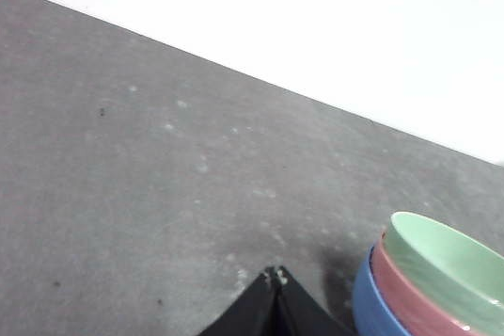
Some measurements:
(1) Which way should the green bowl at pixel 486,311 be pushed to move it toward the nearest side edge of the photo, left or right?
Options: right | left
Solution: right
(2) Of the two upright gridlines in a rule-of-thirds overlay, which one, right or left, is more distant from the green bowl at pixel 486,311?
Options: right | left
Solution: left
